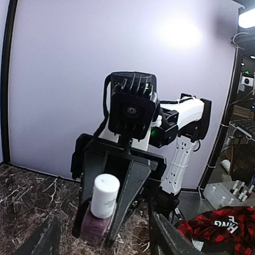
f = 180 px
Q1. In the wrist image, what vertical offset does the bottle seen at (105, 195) have from the end effector's pointing axis (inches)? Return JSON. Use signs: + is down.
A1. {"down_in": -0.2}

Q2. Could you estimate how far the bottle seen at (105, 195) is from the camera (inches)? Return JSON.
A2. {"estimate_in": 4.3}

